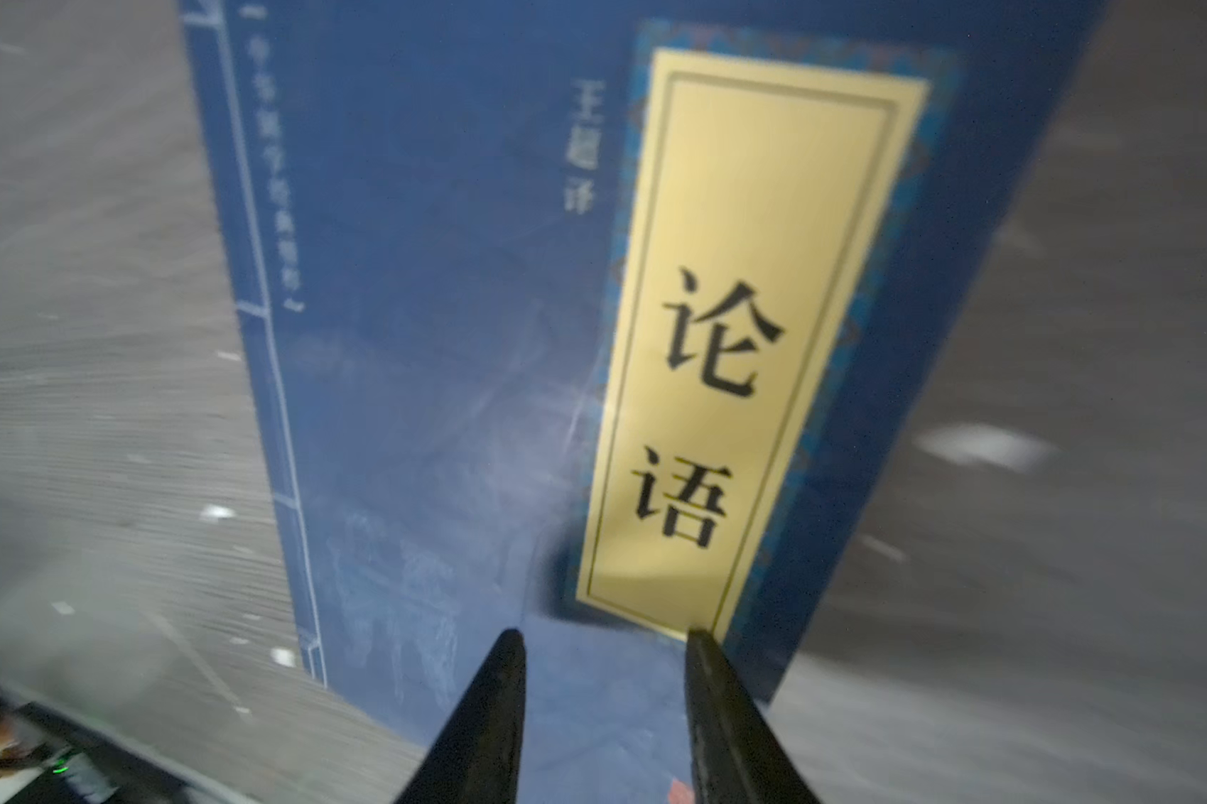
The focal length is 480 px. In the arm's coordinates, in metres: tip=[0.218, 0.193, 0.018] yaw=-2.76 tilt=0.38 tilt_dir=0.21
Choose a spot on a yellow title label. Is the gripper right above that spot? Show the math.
Yellow title label: at (774, 142)
Spot straight below the gripper: (619, 646)
Error right in the picture ≈ 0.018 m
Error up in the picture ≈ 0.086 m
Picture right, in the arm's axes = (cos(yaw), sin(yaw)) = (cos(-2.76), sin(-2.76)) = (-0.928, -0.372)
Picture up, in the arm's axes = (-sin(yaw), cos(yaw)) = (0.372, -0.928)
Move = error right × picture right + error up × picture up = 0.018 × (-0.928, -0.372) + 0.086 × (0.372, -0.928) = (0.015, -0.087) m
Goal = tip + move = (0.218, 0.193) + (0.015, -0.087) = (0.233, 0.106) m
Distance to move = √(0.015² + (-0.087)²) = 0.088 m
Lined up (within 0.02 m)? 0.088 ≥ 0.02, so no
